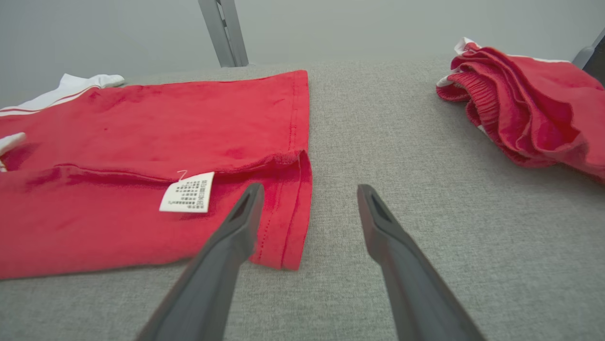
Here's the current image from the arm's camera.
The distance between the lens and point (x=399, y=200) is 6.8 in.
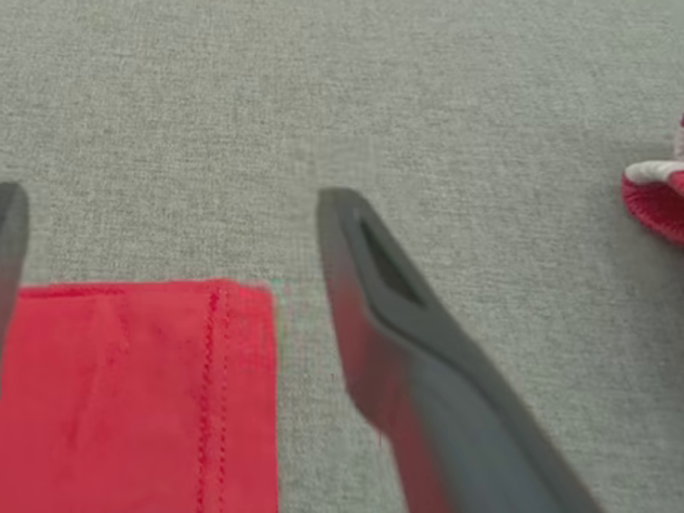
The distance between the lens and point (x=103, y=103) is 9.0 in.
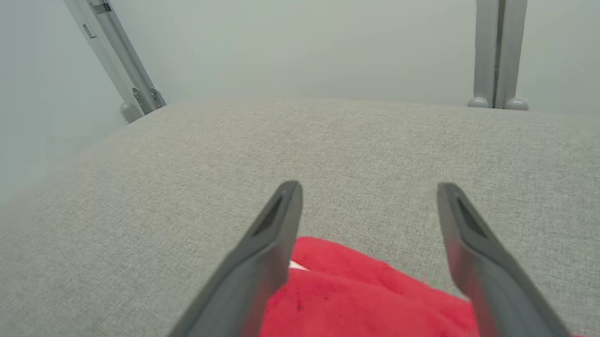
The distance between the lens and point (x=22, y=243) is 14.8 in.
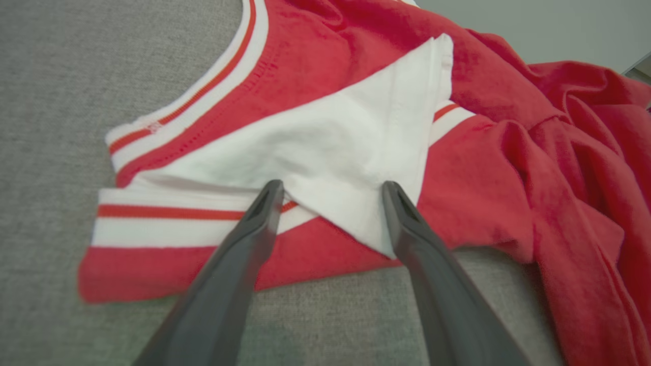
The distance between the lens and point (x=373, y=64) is 5.8 in.
